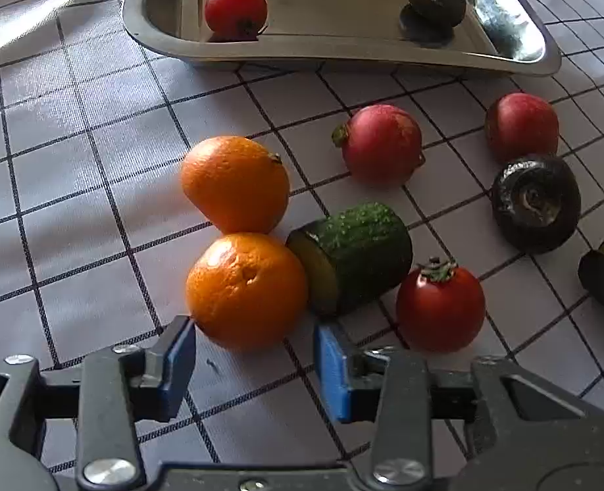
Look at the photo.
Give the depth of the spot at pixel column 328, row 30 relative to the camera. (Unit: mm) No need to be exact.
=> 272
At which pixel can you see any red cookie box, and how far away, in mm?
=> no red cookie box in this image
